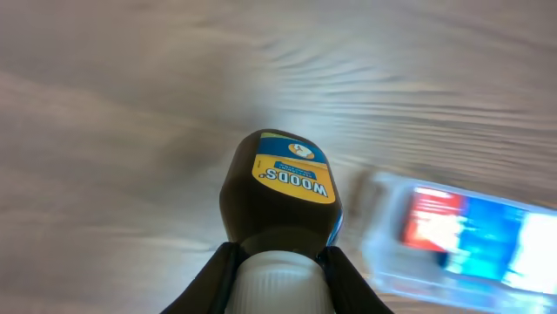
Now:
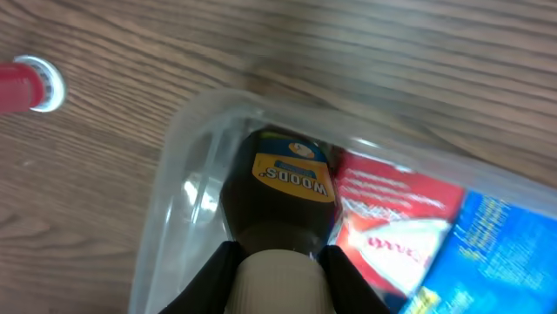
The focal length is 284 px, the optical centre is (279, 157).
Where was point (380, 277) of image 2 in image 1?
[438, 246]
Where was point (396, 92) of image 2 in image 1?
[427, 165]
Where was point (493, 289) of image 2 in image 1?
[483, 242]
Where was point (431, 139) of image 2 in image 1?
[443, 183]
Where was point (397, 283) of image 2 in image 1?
[445, 247]
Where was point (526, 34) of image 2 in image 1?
[470, 139]
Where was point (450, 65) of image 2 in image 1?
[446, 153]
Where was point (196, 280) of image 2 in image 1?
on the gripper
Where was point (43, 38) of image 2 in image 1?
hidden
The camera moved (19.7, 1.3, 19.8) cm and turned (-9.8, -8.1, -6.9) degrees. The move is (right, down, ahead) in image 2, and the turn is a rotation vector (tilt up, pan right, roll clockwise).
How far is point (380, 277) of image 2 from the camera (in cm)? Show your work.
In image 1: (438, 246)
Lens distortion: small
Without the rotation = (438, 246) rotated by (9.8, 8.1, 6.9) degrees = (477, 222)
Shift in x = 477 - 380 = 97 px
Pixels from centre = 477 - 279 = 198 px
Depth = (focal length · move right - pixels from centre · move ahead) / shift = (284 · 19.7 - 198 · 19.8) / 97 = (5594.8 - 3920.4) / 97 = 1674.4 / 97 = 17.3 cm
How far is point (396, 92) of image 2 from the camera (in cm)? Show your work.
In image 1: (427, 165)
Lens distortion: small
Without the rotation = (427, 165) rotated by (9.8, 8.1, 6.9) degrees = (484, 137)
Shift in x = 484 - 396 = 88 px
Pixels from centre = 484 - 279 = 205 px
Depth = (focal length · move right - pixels from centre · move ahead) / shift = (284 · 19.7 - 205 · 19.8) / 88 = (5594.8 - 4059) / 88 = 1535.8 / 88 = 17.5 cm
